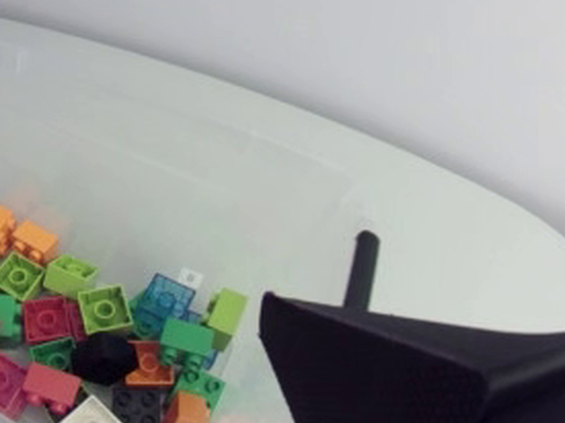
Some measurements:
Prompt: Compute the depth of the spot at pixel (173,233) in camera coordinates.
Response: 0.287m.

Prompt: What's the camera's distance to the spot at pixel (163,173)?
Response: 0.258m.

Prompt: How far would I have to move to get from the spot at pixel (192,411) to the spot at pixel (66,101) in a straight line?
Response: 0.200m.

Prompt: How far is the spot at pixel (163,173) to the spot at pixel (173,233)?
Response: 0.046m.

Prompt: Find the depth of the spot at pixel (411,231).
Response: 0.483m.

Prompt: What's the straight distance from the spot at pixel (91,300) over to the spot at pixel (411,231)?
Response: 0.328m.

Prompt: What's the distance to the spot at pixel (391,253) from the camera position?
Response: 0.457m.

